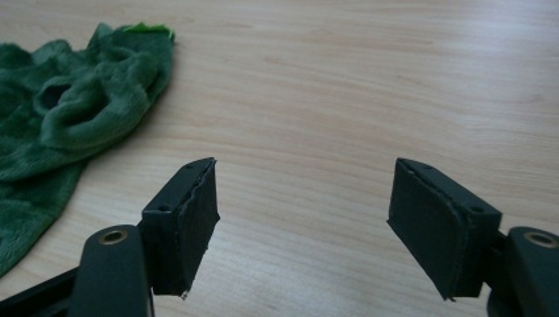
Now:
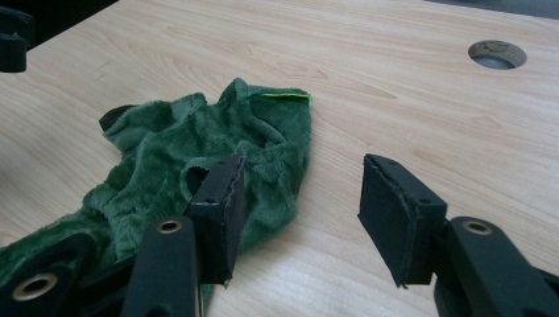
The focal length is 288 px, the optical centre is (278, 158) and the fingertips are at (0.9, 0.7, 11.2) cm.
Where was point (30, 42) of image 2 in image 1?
out of view
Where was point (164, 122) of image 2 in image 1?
[19, 62]
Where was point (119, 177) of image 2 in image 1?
out of view
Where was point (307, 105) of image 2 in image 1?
[168, 34]
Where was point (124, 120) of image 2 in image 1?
out of view
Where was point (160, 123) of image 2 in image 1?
[14, 63]
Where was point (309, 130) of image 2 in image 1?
[167, 51]
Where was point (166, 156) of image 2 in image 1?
[22, 87]
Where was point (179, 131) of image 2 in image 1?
[37, 67]
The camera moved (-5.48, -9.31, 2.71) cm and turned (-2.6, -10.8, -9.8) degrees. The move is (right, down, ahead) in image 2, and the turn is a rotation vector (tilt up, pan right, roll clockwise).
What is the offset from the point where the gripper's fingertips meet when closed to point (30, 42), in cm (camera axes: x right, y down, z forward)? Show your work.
Match in image 1: out of view, so can't triangulate
Depth ≈ 20.5 cm
Right of the camera ≈ -17.8 cm
Down from the camera ≈ -8.3 cm
From the fingertips = (right, down, depth) - fingertips = (-17.8, -8.3, 20.5) - (0.9, 0.7, 11.2) = (-18.7, -9.0, 9.3) cm
Would the fingertips close on that exact spot? no
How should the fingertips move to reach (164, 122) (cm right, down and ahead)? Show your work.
Match in image 1: (19, 62)
Lens distortion: small
With the camera's turn undone = (19, 62) rotated by (2.6, 10.8, 9.8) degrees = (118, 27)
Parallax in y = 27 - 122 = -95 px
Pixels from centre = 27 - 158 = -131 px
Depth = (focal length × move down - pixels from centre × move ahead) / parallax = (288 × (-9.31) - (-131) × 2.71) / (-95) = (-2681.28 - (-355.01)) / (-95) = -2326.27 / (-95) = 24.5 cm
Right of the camera ≈ -9.8 cm
Down from the camera ≈ -3.1 cm
From the fingertips = (right, down, depth) - fingertips = (-9.8, -3.1, 24.5) - (0.9, 0.7, 11.2) = (-10.7, -3.8, 13.3) cm
Would the fingertips close on that exact spot? no
